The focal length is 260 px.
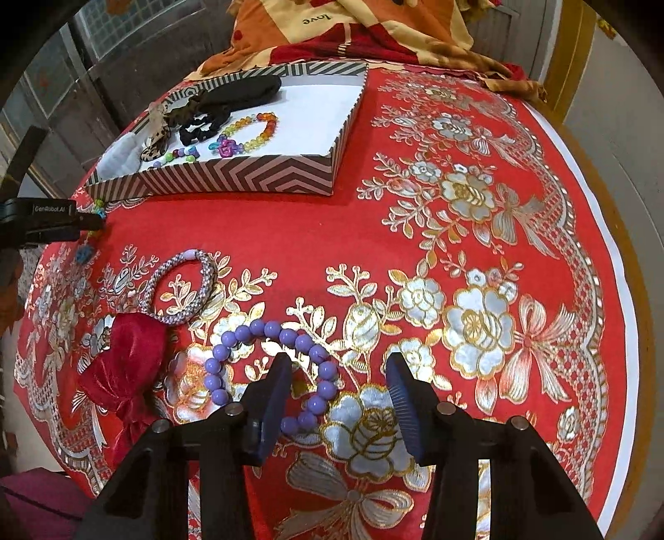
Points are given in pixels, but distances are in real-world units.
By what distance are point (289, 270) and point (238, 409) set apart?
0.309 feet

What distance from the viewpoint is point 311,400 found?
0.386 ft

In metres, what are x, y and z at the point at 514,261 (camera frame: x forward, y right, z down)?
(0.145, 0.124, -0.023)

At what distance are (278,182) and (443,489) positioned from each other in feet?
0.610

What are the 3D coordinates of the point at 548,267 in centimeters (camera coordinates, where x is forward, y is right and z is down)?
(14.1, 15.9, -2.0)

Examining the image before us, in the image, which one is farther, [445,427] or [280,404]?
[280,404]

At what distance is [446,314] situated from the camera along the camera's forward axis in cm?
13.5

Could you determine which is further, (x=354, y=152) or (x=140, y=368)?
(x=354, y=152)

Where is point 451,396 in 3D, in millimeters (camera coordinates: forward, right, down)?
(117, 61, 54)

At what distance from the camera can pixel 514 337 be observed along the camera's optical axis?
125 mm

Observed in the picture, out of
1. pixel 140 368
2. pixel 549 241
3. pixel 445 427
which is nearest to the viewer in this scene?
pixel 445 427

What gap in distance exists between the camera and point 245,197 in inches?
7.08

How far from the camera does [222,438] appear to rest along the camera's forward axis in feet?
0.199

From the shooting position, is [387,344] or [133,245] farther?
[133,245]

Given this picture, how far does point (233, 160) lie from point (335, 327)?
5.07 inches

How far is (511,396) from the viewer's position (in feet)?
0.368

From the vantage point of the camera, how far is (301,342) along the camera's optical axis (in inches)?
5.09

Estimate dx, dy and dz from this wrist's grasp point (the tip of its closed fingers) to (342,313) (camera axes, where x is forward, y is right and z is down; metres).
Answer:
(0.011, 0.003, -0.026)

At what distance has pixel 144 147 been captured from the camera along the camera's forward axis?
0.817 feet

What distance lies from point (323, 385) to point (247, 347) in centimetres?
4.8

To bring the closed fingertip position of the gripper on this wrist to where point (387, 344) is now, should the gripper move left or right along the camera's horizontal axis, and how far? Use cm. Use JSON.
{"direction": "right", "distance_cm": 2.7}

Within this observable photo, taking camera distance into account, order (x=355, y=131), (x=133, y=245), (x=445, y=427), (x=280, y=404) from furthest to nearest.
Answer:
(x=355, y=131), (x=133, y=245), (x=280, y=404), (x=445, y=427)

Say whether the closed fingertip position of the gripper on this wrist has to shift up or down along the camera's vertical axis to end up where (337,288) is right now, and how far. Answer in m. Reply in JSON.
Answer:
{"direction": "up", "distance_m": 0.040}

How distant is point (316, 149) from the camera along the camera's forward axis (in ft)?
0.636

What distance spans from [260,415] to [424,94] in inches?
14.89

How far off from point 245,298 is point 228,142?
16.6cm

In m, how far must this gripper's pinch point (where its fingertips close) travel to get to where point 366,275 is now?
0.054
